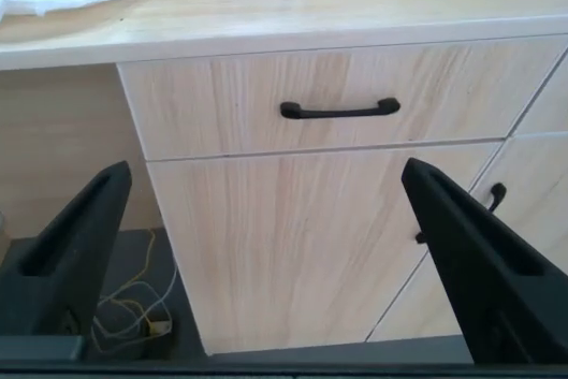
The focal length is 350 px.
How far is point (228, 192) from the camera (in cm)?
50.4
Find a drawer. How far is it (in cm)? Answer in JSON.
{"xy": [463, 85], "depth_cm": 39.0}
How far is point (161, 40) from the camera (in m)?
0.325
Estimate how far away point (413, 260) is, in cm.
75.9
